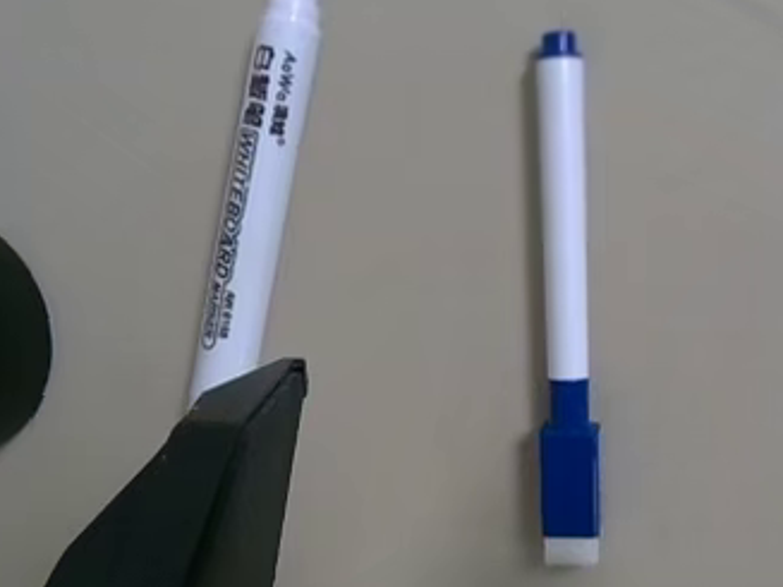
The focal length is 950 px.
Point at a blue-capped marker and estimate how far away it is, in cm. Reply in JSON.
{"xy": [568, 442], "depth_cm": 20.7}
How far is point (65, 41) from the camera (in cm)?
22.2
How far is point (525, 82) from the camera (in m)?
0.207
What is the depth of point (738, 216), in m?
0.204
